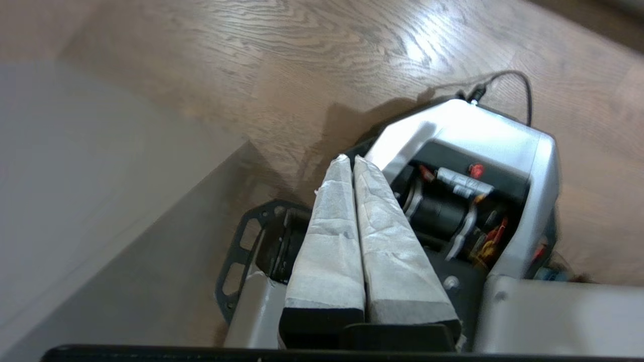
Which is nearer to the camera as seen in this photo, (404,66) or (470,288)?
(470,288)

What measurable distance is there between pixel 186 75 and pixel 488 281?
2.937 ft

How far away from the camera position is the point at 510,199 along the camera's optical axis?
753mm

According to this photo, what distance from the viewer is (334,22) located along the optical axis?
0.853 metres

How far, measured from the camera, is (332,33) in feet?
2.829

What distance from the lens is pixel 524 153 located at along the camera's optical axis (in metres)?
0.707

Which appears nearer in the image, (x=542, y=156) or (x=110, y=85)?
(x=542, y=156)

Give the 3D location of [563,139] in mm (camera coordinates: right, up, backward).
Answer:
(695, 136, -940)

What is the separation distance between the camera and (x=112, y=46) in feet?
2.944

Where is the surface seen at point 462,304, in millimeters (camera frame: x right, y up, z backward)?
(164, -142, -385)

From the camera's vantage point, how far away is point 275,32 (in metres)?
0.866

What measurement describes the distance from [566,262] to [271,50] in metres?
1.158

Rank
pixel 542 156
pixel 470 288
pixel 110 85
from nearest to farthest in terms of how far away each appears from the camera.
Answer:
pixel 470 288
pixel 542 156
pixel 110 85

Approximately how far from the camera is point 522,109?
0.918 m

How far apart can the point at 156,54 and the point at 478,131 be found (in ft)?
2.820

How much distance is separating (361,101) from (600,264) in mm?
972

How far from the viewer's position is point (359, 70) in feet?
2.934

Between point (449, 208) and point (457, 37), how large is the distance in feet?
1.490

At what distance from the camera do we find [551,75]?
88.6 centimetres

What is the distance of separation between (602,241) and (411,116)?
0.869 m

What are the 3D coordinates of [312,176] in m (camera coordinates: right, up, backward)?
(-0.037, 0.029, -1.009)

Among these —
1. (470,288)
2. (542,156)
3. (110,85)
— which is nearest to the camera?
(470,288)

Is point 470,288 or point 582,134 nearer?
point 470,288
